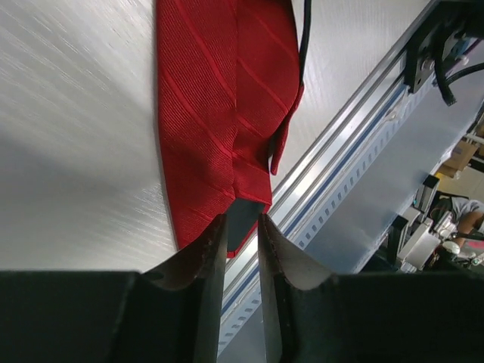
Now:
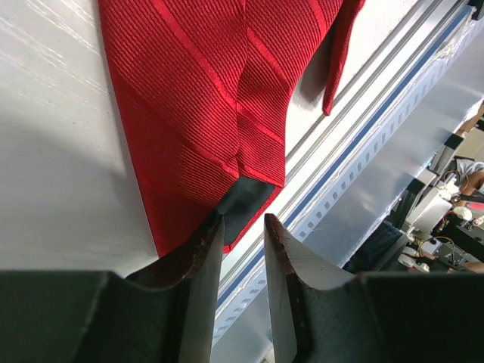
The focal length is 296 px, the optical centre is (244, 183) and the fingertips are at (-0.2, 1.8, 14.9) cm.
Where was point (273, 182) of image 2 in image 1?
[262, 201]
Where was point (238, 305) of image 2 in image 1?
[235, 321]
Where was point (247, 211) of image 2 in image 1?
[245, 223]
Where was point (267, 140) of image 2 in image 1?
[255, 173]
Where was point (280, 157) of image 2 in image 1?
[266, 183]
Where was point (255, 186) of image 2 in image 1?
[248, 205]
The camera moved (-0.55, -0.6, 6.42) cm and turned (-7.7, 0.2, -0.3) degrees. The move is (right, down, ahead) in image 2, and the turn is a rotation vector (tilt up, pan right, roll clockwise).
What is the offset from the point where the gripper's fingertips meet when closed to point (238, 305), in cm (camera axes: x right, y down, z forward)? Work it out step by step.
In image 1: (235, 321)
Lens distortion: small
Without the rotation = (235, 321) rotated by (7.7, -0.2, 0.3) degrees = (234, 275)
Parallax in y = 275 − 305 = -30 px
Pixels from centre = 275 − 183 = 92 px
Depth = (focal length × move down − pixels from centre × move ahead) / parallax = (296 × (-0.6) − 92 × 6.42) / (-30) = (-177.6 − 590.64) / (-30) = -768.24 / (-30) = 25.6 cm
Right of the camera = (x − centre x) × depth / focal length = (238 − 244) × 25.6 / 296 = -0.5 cm
Down from the camera = (y − centre y) × depth / focal length = (305 − 183) × 25.6 / 296 = 10.6 cm
Offset = (right, down, depth) − fingertips = (-0.5, 10.6, 25.6) − (-0.2, 1.8, 14.9) = (-0.3, 8.8, 10.7) cm
Would closing now pinch that exact spot? no
